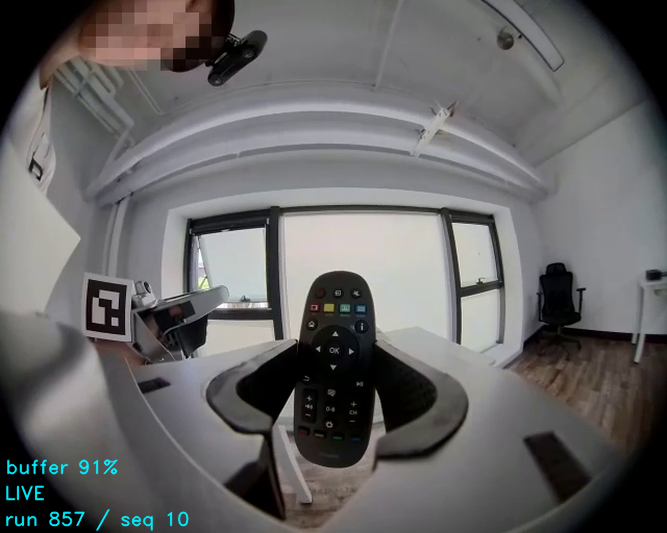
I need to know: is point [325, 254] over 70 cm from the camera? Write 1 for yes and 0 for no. 1
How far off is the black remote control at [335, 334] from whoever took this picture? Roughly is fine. 10 cm.
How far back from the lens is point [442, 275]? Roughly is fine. 142 cm.
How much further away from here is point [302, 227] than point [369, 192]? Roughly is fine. 22 cm.
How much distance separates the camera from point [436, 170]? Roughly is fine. 115 cm.
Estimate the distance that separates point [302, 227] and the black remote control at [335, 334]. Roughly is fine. 134 cm.
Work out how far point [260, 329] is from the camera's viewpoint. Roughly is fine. 120 cm.
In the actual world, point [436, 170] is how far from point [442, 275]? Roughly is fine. 101 cm.
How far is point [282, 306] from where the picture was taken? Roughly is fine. 120 cm.
